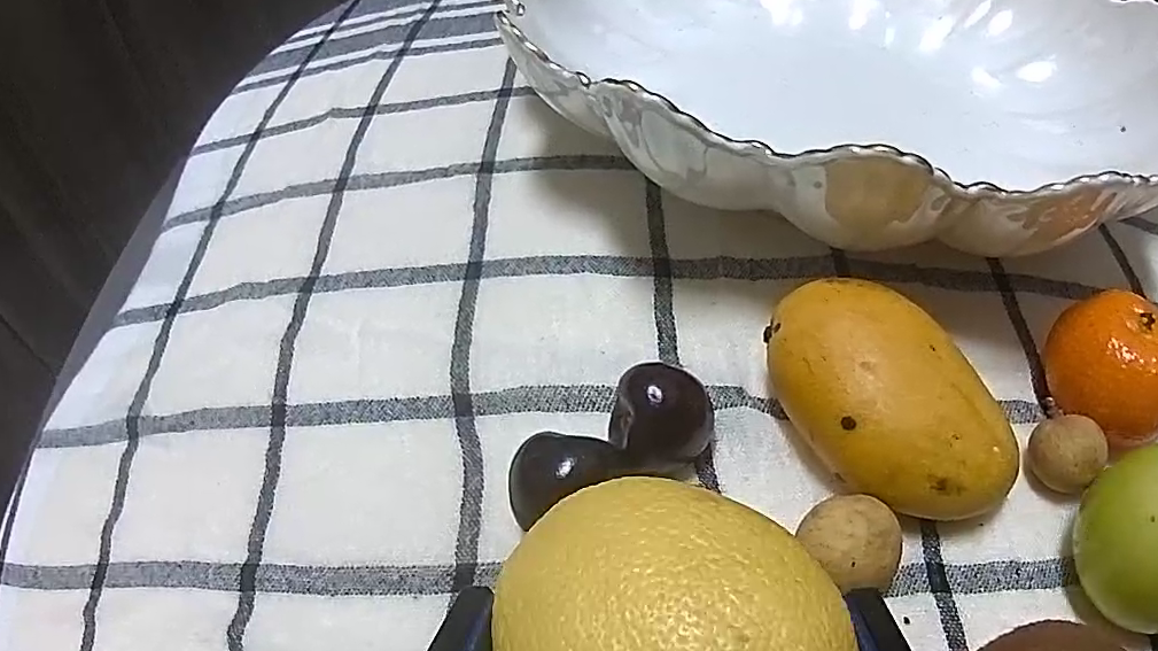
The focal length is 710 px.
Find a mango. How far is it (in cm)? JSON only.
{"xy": [870, 379], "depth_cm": 16.1}
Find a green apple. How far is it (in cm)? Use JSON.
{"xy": [1157, 534], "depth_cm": 13.4}
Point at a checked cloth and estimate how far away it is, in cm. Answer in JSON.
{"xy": [391, 274], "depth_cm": 22.2}
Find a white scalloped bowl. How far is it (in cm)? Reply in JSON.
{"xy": [877, 68], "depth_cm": 28.0}
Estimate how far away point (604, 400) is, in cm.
19.7
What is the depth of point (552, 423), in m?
0.19
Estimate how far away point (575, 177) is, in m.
0.25
